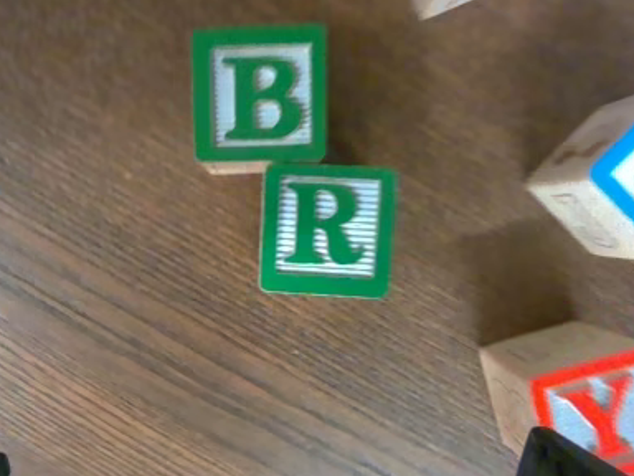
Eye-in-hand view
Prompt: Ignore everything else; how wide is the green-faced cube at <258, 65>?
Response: 3.0 centimeters

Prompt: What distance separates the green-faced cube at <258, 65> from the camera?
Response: 12.1 centimeters

